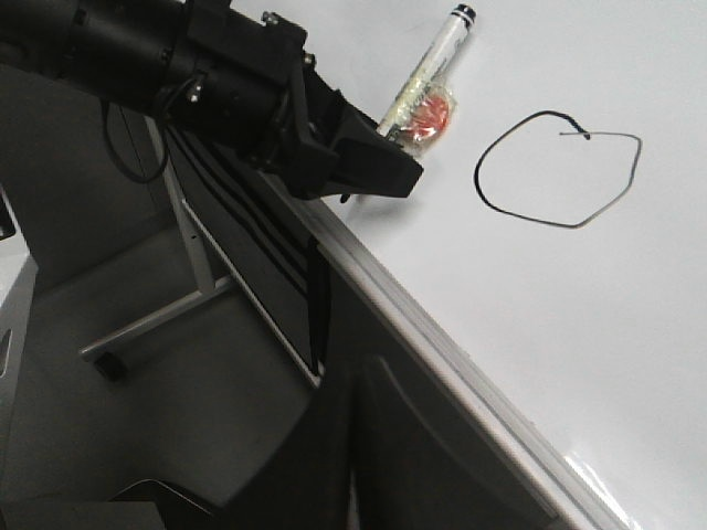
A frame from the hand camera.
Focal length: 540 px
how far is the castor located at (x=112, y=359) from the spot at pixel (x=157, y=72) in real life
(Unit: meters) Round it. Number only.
1.11

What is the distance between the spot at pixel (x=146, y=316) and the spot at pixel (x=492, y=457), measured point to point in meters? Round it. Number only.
1.02

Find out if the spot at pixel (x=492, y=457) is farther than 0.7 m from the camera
no

